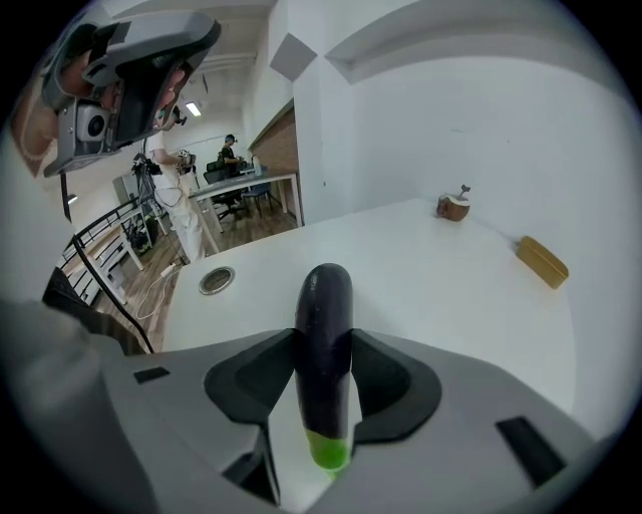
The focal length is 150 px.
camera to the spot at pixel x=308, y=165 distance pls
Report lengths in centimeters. 99.6
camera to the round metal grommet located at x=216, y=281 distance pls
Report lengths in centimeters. 22.8
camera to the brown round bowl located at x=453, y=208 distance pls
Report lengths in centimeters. 36.1
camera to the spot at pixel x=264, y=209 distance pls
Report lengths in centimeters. 306.7
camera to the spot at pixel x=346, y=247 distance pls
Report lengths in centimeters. 29.5
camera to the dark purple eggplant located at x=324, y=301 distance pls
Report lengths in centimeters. 10.6
